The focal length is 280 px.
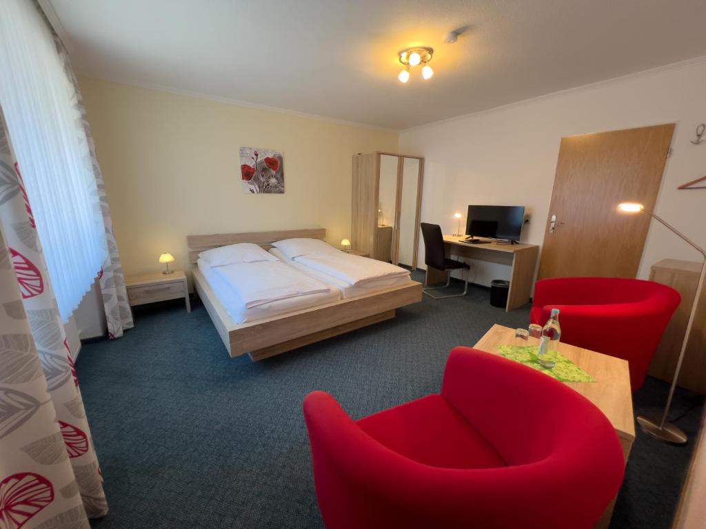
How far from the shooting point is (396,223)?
4492mm

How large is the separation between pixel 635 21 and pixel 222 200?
386 centimetres

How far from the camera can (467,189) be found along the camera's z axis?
399cm

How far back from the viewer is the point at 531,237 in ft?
11.2

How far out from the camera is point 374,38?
200 centimetres

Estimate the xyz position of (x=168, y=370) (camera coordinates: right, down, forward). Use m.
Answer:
(-1.38, 0.80, 2.08)

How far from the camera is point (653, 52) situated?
2.13m

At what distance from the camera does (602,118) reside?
275 cm

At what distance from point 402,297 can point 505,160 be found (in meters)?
2.34

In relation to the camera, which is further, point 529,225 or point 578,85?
point 529,225

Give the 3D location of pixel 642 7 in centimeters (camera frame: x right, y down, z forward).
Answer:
(171, -152, 163)

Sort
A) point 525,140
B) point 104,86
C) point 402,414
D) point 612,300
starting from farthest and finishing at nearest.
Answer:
point 525,140, point 104,86, point 612,300, point 402,414

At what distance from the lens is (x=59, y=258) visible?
159 cm

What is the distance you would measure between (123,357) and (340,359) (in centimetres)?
174

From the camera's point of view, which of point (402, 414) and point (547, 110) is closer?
point (402, 414)

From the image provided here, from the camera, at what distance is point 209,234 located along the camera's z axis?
3408 millimetres

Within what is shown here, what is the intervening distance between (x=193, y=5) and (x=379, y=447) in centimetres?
247

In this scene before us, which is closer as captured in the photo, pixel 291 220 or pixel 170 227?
pixel 170 227

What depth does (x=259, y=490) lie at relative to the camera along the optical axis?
4.16ft

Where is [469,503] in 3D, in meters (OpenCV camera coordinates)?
(0.20, 0.41, 0.48)

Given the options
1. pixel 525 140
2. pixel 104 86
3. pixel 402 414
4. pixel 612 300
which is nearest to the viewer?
pixel 402 414

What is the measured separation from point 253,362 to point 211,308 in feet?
2.02

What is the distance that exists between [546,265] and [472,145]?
6.10 feet
